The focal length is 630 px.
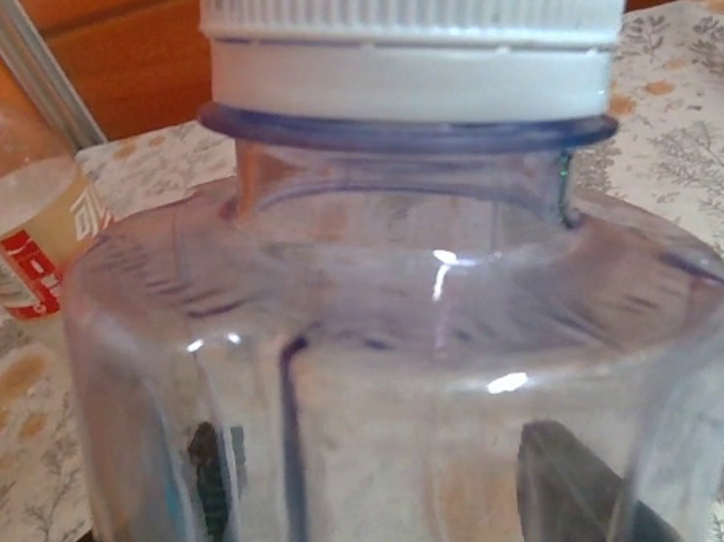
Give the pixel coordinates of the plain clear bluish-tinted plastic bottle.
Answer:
[405, 387]

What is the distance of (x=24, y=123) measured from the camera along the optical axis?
0.262 meters

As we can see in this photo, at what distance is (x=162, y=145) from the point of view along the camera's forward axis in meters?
0.670

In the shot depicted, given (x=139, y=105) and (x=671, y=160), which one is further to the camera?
(x=139, y=105)

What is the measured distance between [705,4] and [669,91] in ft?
0.509

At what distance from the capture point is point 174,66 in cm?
71.7

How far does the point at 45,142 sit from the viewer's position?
0.873 feet

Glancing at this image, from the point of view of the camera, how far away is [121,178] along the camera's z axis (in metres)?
0.642

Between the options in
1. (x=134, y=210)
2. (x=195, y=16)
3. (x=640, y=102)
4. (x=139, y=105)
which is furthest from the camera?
(x=139, y=105)

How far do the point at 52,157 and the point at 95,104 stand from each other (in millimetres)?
554

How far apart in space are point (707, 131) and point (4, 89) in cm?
70.8

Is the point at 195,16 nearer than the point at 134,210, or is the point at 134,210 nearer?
the point at 134,210

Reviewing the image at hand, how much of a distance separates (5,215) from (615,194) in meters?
0.341

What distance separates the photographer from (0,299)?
0.275 meters

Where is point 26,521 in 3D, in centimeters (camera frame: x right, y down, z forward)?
(-18.4, 13.7, 35.2)

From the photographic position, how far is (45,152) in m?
0.263

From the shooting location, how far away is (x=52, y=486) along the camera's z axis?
0.366 meters

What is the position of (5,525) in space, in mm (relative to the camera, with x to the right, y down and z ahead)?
(-197, 141, 356)
